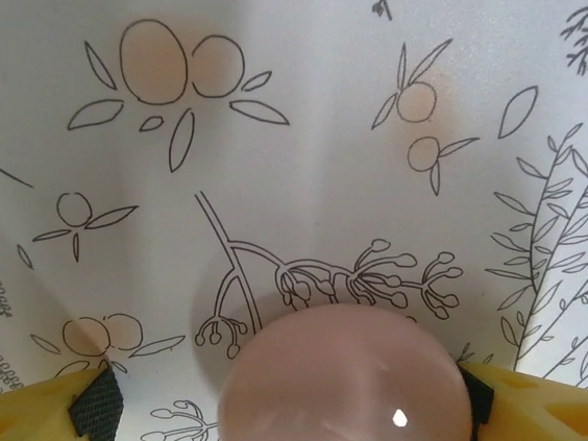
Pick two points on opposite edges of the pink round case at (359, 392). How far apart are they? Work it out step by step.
True size ≈ 5.2 cm
Endpoints: (221, 392), (490, 392)
Size in the image = 490 - 221 = 269 px
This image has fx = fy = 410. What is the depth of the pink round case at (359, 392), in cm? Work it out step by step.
Distance from the camera = focal length * true size / size in the image = 410 * 5.2 / 269 = 7.9 cm
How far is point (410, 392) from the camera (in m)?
0.072
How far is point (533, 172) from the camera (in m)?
0.073
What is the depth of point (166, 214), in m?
0.075
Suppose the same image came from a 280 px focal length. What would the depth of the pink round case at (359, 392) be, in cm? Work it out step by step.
Distance from the camera = focal length * true size / size in the image = 280 * 5.2 / 269 = 5.4 cm
